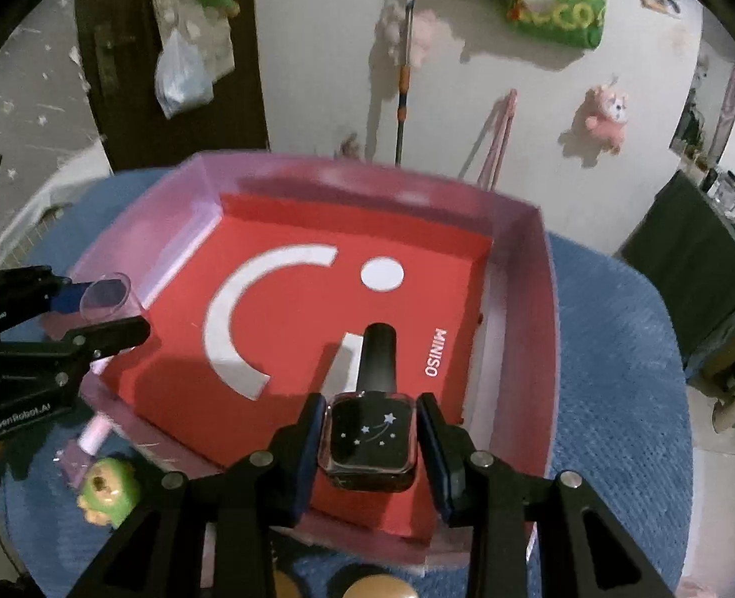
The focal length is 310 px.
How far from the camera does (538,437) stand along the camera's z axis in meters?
0.102

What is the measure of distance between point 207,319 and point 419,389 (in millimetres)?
161

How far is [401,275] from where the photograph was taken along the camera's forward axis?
0.758 feet

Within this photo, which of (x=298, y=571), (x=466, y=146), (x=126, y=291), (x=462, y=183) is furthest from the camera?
(x=466, y=146)

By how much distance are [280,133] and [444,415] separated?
1.520 meters

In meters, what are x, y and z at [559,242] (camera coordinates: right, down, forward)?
(0.206, -0.065, 0.280)

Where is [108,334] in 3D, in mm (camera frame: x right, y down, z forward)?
(-135, 15, 117)

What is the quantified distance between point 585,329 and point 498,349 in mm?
97

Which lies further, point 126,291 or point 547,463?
point 126,291

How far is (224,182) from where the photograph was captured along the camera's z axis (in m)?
0.270

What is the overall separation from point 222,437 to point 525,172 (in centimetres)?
131.4

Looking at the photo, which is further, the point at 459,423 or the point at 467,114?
the point at 467,114

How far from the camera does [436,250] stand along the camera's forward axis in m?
0.241

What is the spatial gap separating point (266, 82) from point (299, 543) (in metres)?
1.559

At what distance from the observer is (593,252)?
275mm

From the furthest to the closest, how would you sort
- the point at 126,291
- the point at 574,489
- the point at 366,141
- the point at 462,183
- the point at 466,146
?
the point at 366,141 > the point at 466,146 > the point at 462,183 > the point at 126,291 > the point at 574,489

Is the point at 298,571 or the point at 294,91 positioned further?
the point at 294,91

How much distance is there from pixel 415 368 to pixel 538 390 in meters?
0.082

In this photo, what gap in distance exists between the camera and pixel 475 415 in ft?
0.543

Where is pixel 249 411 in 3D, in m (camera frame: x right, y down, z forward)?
(-0.072, 0.067, 0.168)

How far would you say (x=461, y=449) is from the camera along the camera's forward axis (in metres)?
0.079

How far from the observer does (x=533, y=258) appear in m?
0.178

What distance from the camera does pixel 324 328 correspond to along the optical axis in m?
0.206
